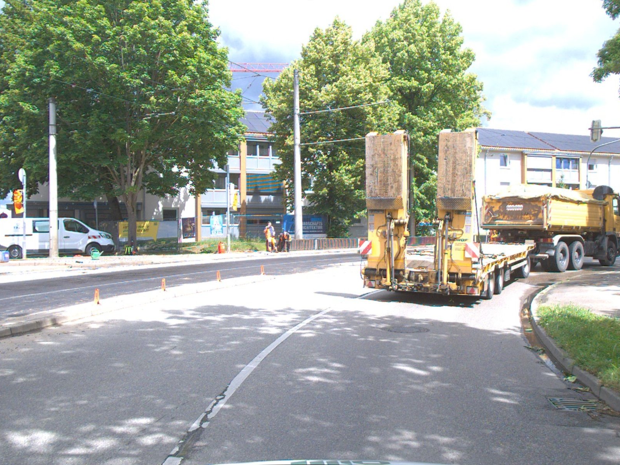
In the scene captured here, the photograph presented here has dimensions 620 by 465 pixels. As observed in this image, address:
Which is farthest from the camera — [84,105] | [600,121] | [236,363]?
[84,105]

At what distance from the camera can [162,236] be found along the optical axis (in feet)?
124

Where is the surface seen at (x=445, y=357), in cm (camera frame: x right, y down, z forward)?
(169, 148, 779)

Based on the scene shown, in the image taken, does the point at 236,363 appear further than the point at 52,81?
No

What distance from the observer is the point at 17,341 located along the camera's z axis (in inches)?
321

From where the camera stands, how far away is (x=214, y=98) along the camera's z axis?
27696 mm

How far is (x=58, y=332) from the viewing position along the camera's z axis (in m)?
8.88

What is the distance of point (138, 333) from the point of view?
902 cm

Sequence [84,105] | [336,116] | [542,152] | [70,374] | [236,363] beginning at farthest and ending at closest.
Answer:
[542,152] > [336,116] > [84,105] > [236,363] > [70,374]

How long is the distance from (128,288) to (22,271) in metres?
6.88

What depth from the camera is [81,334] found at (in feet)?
28.9

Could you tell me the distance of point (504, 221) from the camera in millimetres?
22806

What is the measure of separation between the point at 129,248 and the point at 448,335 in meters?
24.1

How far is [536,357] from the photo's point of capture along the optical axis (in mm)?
7890

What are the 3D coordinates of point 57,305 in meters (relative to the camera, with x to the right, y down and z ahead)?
(-4.87, 1.35, 12.05)

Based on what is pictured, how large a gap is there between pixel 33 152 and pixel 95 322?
1113 inches

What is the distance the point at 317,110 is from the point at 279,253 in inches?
413

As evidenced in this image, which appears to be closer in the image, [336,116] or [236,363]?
[236,363]

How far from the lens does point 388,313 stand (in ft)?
37.8

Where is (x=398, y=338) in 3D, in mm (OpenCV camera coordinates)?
(1275, 1455, 8991)

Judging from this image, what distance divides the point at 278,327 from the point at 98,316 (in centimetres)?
321

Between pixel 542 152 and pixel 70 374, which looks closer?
pixel 70 374

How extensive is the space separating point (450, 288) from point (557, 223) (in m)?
11.8
